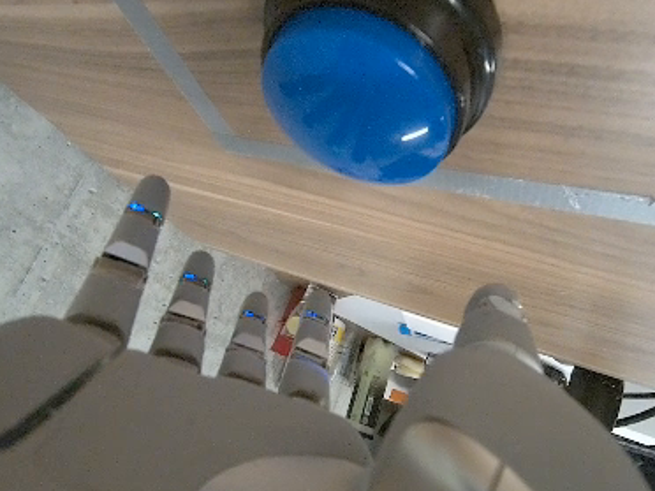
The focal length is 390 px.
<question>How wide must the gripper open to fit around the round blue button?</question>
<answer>Something like 6.5 cm.</answer>
